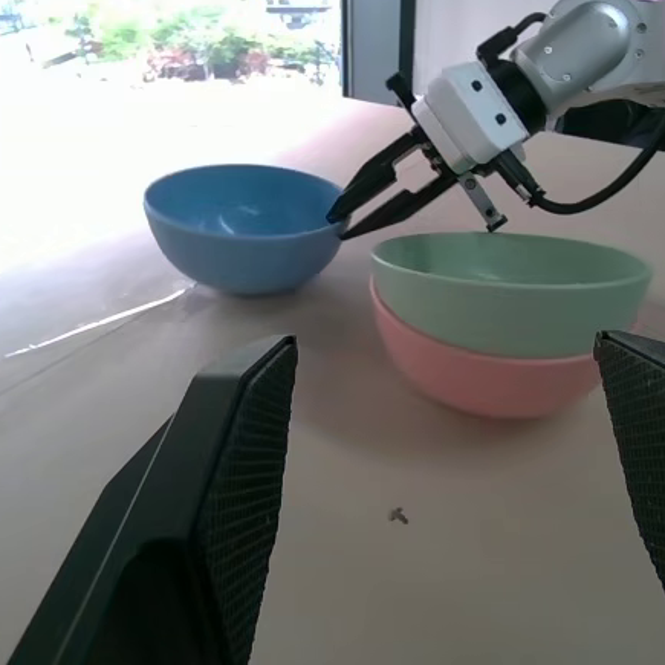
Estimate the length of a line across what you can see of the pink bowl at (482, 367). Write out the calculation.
Actual span: about 9.5 cm
Opposite edges: (380, 331), (576, 400)
Span in pixels = sqrt((576 - 380)^2 + (400 - 331)^2) = 208 px
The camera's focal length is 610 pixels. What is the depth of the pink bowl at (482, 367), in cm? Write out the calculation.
Depth = focal length * actual span / span in pixels = 610 * 9.5 / 208 = 27.9 cm
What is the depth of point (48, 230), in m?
0.459
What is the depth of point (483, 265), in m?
0.363
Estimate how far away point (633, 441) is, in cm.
9.0
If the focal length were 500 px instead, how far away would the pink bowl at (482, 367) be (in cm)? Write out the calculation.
Depth = focal length * actual span / span in pixels = 500 * 9.5 / 208 = 22.8 cm
